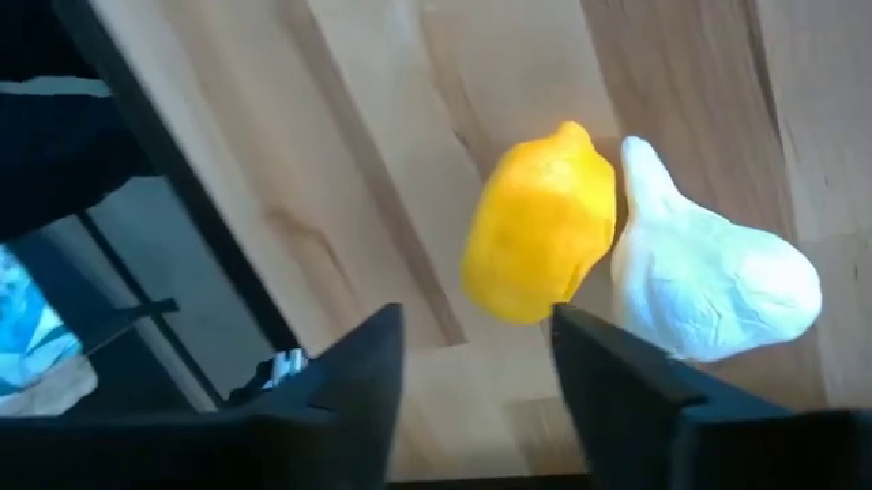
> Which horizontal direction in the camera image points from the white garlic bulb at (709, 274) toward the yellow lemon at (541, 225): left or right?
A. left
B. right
A
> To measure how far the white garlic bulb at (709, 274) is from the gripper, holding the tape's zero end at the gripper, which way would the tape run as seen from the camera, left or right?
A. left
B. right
B
